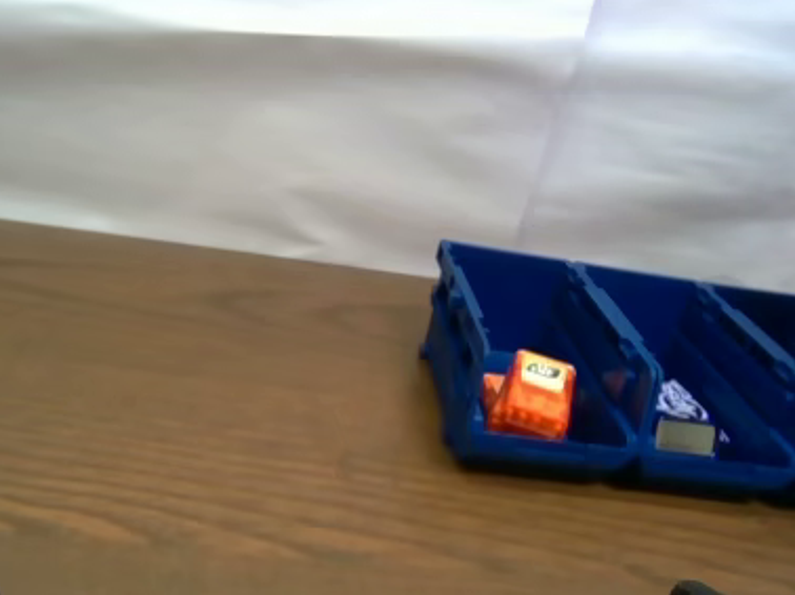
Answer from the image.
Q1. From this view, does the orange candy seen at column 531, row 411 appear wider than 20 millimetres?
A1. yes

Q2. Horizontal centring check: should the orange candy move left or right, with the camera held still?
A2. left

